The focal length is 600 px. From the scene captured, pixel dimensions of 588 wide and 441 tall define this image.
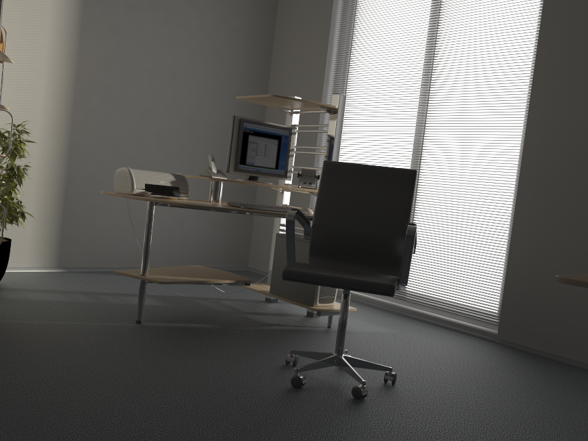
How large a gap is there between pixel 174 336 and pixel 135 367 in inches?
23.7

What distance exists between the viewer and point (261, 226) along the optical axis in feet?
19.8

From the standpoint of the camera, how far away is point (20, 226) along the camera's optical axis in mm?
4633

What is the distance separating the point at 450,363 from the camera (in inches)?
134

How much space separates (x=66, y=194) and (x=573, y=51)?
3.85 meters

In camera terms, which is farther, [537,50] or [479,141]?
[479,141]

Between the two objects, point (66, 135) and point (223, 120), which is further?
point (223, 120)

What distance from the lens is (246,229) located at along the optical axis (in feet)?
20.0

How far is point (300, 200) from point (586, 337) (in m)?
2.77

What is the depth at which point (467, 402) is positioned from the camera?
274 centimetres

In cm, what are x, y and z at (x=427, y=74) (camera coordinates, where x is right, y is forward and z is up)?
(104, 472, 114)

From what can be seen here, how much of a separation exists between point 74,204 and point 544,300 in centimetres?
361

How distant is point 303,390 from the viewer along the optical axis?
8.69 feet

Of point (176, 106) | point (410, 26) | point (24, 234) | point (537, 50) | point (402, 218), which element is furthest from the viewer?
point (176, 106)

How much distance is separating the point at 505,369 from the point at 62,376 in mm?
2354

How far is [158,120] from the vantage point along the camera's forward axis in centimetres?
531

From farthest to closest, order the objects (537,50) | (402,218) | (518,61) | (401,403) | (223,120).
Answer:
1. (223,120)
2. (518,61)
3. (537,50)
4. (402,218)
5. (401,403)

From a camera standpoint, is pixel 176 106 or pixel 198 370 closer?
pixel 198 370

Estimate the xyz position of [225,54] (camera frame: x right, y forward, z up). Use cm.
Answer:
(-65, 569, 157)

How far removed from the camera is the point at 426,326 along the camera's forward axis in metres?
4.34

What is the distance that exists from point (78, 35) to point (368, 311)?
10.3ft

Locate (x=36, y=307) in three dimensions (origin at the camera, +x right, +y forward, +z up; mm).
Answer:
(-1536, 3587, -518)

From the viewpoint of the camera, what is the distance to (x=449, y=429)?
2389 millimetres
